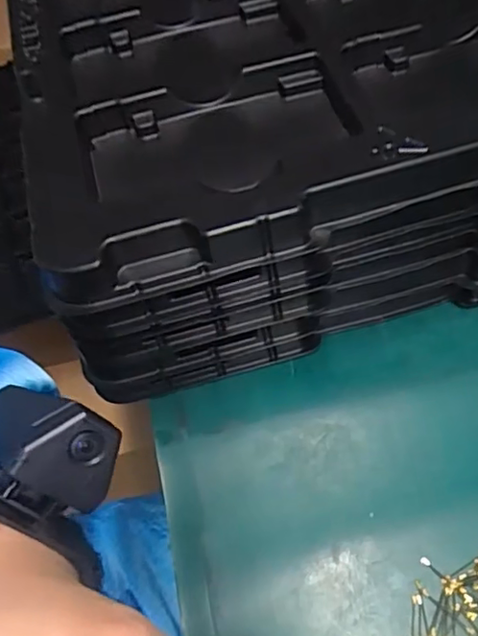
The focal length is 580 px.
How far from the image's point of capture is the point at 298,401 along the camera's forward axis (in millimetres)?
312

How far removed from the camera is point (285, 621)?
238mm

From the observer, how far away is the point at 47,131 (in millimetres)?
324

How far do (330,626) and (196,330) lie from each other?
6.02 inches

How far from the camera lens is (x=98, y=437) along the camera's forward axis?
0.641ft

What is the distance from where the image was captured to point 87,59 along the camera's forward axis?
1.289ft

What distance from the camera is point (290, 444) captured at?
29.5cm

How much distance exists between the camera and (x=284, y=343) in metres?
0.32

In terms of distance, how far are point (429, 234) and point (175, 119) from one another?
149 mm

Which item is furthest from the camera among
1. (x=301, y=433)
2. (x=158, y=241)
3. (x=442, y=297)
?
(x=442, y=297)

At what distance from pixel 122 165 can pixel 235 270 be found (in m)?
0.11

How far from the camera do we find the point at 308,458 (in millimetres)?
288

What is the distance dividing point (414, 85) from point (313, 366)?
0.17 metres

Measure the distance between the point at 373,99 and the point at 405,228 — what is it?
97 mm

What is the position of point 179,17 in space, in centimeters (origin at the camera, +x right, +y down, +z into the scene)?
(-3.2, -17.8, 38.7)

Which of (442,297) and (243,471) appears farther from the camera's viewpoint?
(442,297)

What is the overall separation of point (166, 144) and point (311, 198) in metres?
0.11

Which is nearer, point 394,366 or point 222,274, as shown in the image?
point 222,274

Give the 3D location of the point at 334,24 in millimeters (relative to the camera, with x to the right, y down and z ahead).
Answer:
(66, -188, 403)

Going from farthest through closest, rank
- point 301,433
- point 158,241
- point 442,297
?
point 442,297 > point 301,433 > point 158,241

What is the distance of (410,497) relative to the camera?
0.27 m

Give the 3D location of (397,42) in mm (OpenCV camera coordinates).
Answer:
(90, -148, 332)
